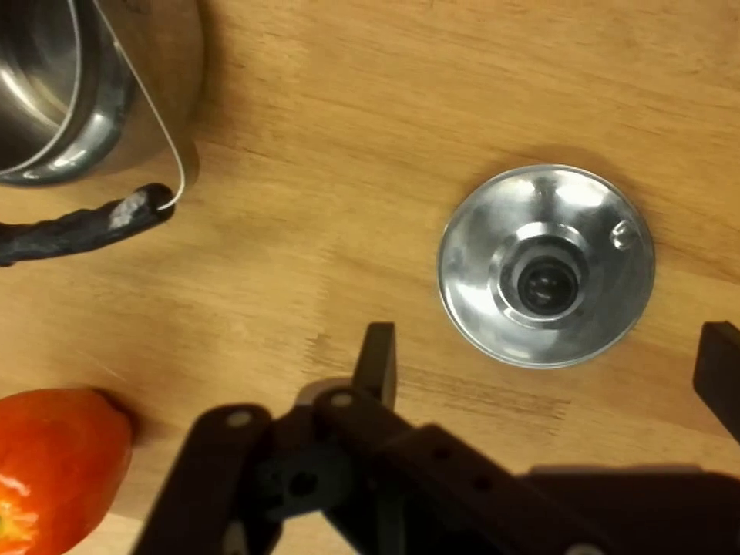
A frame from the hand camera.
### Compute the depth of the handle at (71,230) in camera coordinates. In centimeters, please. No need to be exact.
Around 21 cm.

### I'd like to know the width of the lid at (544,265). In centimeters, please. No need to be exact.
Just about 9 cm.

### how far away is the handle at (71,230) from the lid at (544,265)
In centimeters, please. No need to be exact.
19 cm

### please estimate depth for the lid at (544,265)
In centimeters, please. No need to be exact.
That's 25 cm.

